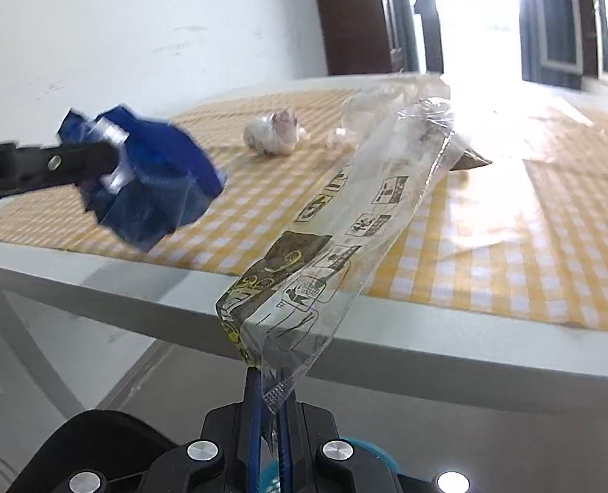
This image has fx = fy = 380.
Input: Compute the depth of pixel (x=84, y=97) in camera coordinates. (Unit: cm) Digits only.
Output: 80.5
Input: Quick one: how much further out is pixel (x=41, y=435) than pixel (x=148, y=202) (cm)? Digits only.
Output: 51.6
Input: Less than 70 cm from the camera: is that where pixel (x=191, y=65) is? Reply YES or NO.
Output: NO
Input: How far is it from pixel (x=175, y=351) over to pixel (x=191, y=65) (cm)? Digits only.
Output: 100.7
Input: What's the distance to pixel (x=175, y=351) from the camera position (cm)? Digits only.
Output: 116.5
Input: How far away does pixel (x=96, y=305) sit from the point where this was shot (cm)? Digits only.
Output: 23.5
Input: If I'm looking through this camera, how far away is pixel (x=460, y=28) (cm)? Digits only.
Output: 290.4
